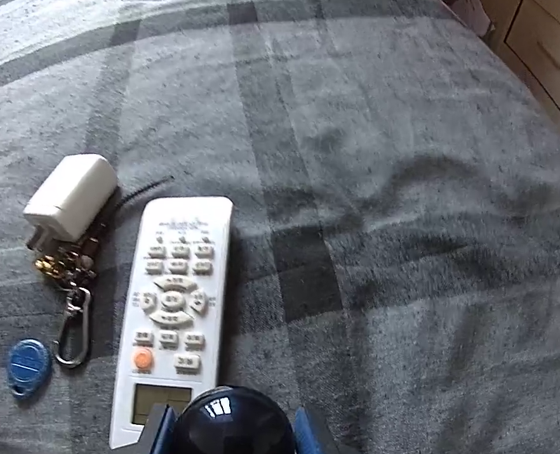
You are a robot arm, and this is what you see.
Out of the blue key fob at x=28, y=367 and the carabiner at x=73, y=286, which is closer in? The blue key fob.
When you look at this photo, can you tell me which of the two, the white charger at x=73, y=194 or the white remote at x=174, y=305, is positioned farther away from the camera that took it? The white charger.
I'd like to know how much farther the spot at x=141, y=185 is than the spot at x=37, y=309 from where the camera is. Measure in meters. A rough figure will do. 0.04 m.
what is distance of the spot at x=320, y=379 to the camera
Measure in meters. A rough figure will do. 0.17 m.
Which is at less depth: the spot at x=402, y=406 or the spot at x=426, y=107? The spot at x=402, y=406.
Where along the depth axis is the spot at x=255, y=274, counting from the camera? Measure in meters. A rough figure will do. 0.19 m.
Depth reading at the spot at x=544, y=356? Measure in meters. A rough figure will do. 0.16 m.
